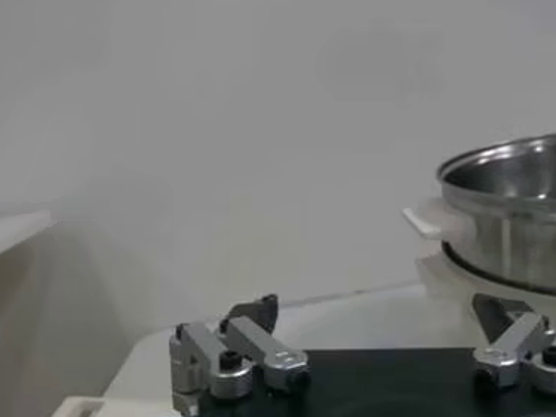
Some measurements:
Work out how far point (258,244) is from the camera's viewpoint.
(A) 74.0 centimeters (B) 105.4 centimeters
(A)
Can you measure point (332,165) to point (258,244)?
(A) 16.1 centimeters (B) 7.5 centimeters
(A)
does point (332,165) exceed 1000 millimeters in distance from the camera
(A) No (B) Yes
(A)
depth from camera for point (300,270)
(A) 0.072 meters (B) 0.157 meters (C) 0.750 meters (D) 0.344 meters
(C)
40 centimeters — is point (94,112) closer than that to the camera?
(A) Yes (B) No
(B)
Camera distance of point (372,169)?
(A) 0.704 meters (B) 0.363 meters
(A)
